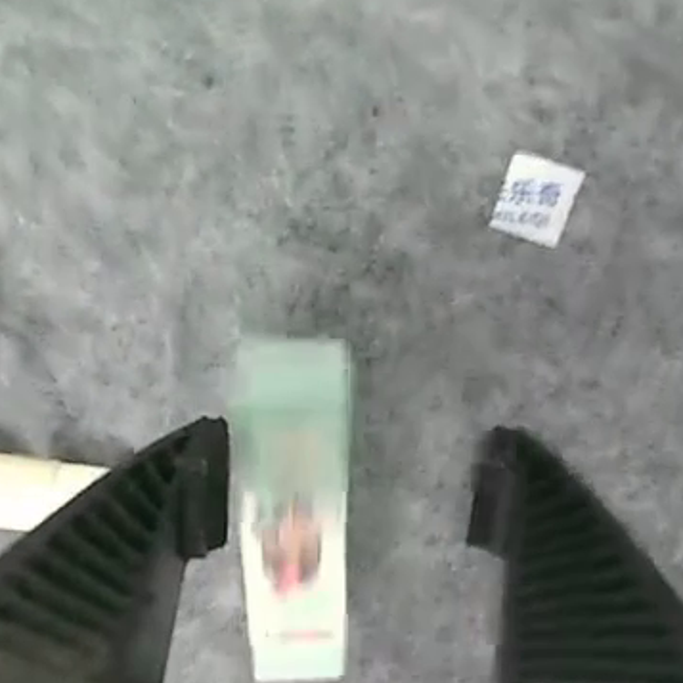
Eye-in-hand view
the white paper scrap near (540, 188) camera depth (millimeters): 147
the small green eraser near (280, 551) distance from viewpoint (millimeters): 135
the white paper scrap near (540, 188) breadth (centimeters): 1.2
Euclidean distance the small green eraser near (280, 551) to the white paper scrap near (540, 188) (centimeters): 7.4
